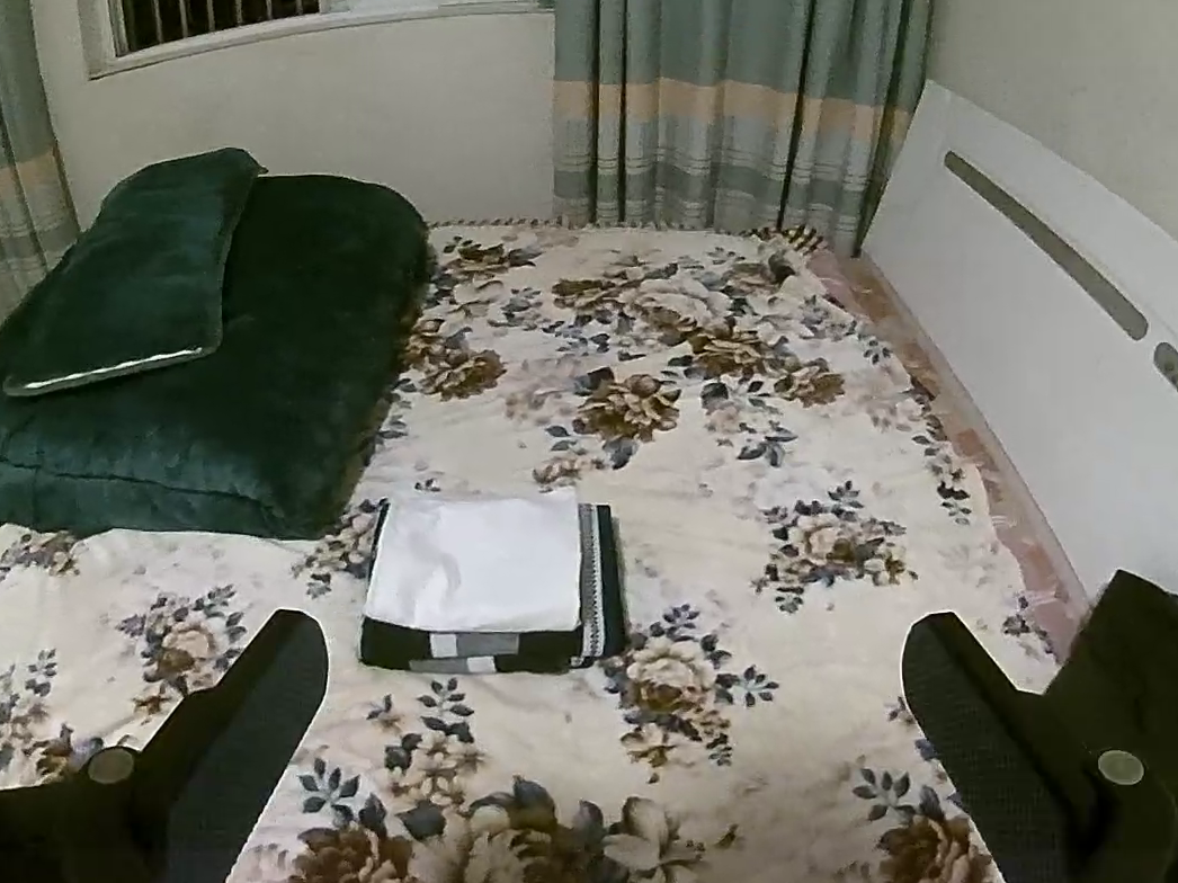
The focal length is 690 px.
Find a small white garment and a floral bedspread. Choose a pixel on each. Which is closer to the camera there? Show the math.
Small white garment: at (452, 564), depth: about 73.5 cm
Floral bedspread: at (684, 874), depth: about 56.1 cm
Depths: 56.1 < 73.5
Answer: floral bedspread
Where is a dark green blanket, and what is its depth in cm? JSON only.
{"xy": [252, 437], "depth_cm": 81.3}
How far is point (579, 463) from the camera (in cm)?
97.4
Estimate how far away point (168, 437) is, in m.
0.804
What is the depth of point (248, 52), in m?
1.405
